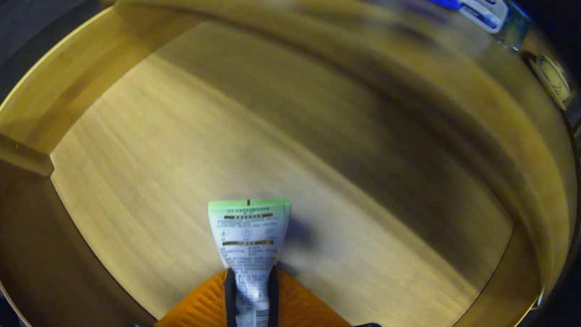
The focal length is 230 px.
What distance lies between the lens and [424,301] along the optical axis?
0.463 ft

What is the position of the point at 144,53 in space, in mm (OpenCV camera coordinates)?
(-165, -157, 206)

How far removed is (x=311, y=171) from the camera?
17.5cm

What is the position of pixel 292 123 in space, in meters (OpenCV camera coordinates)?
(0.002, -0.038, 0.189)

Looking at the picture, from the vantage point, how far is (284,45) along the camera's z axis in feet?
0.73

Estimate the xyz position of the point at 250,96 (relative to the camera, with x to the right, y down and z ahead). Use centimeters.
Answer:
(-3.4, -6.9, 19.6)

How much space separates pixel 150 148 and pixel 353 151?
171 millimetres

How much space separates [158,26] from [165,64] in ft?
0.20

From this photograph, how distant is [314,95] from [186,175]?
0.14 m

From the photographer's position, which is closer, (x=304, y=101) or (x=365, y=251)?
(x=365, y=251)

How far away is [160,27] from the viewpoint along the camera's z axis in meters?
0.19

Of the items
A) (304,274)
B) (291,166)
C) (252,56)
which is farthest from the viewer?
(252,56)

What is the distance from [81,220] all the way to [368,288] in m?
0.26

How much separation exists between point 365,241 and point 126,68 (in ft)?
1.04

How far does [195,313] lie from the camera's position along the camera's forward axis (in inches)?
3.01

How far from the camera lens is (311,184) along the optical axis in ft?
0.56

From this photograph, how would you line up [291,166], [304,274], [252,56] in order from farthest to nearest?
[252,56] → [291,166] → [304,274]

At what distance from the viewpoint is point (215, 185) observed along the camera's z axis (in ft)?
0.55

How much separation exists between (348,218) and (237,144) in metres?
0.11

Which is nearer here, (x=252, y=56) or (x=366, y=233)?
(x=366, y=233)

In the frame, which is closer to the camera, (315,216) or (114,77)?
(315,216)

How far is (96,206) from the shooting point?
15.3 cm

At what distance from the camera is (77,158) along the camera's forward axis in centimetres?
16.7
